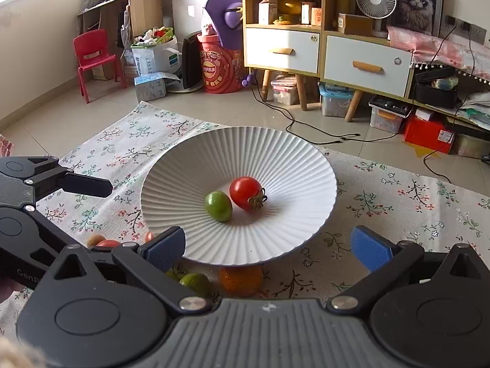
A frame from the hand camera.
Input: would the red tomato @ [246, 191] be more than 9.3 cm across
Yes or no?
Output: No
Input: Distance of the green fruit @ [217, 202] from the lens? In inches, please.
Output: ~10.2 in
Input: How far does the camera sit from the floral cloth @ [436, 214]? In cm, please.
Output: ~26.4 cm
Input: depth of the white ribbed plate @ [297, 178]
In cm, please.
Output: ~29.4 cm
